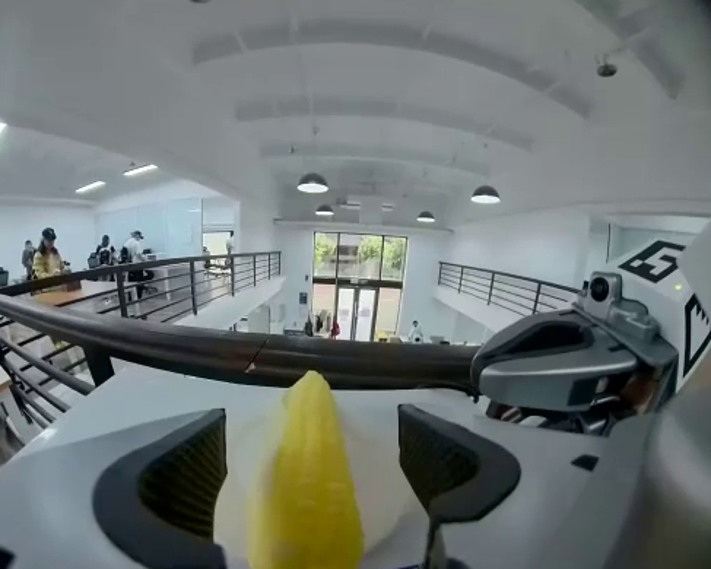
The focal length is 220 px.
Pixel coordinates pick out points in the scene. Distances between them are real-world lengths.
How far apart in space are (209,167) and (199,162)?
0.922 ft

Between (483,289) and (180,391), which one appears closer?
(180,391)

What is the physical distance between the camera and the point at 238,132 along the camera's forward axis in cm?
337.6

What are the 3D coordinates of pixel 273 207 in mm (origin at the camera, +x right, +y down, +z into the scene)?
(-2502, -2471, 6479)

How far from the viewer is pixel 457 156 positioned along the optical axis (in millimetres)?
4509

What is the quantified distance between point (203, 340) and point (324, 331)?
790.6cm

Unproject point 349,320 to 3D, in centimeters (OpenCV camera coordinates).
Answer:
(-19.9, 131.5, 807.2)

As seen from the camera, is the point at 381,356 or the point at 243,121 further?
the point at 243,121

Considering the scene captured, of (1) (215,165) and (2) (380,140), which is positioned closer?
(1) (215,165)

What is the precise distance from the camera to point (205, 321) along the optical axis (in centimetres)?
275.7

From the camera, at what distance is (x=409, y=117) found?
3.412 meters

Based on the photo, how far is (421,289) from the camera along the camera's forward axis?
8043mm

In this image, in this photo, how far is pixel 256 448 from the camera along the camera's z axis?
0.142 metres

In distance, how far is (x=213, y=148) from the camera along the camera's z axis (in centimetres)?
271.7

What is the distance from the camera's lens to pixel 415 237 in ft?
25.470

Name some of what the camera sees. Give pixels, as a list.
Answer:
- white plate (391,504)
- yellow corn cob (302,493)

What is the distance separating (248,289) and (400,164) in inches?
182.24

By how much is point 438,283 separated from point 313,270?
451.8 cm
